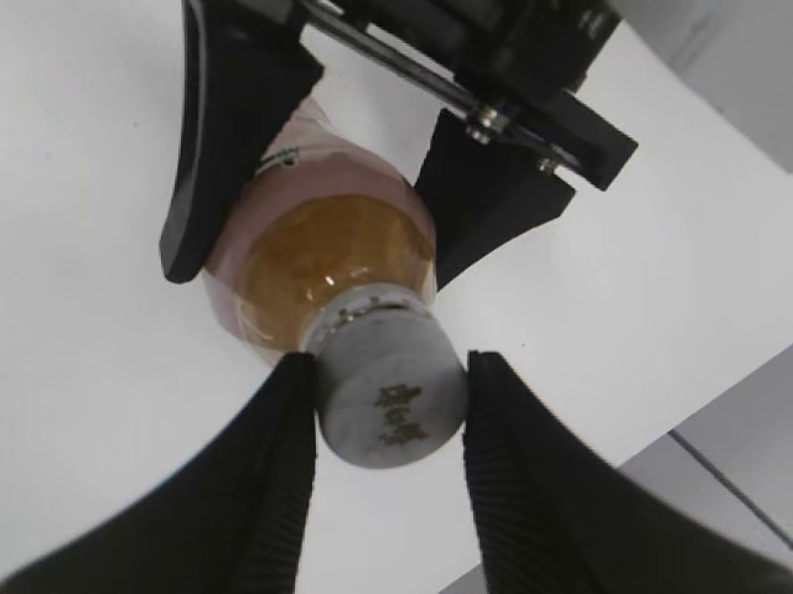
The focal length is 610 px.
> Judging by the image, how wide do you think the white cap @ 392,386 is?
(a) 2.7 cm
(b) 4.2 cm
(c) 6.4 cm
(a) 2.7 cm
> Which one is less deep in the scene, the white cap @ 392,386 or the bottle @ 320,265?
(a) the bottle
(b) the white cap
(b) the white cap
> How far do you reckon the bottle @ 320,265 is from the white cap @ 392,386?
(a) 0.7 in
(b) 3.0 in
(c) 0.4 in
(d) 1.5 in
(d) 1.5 in
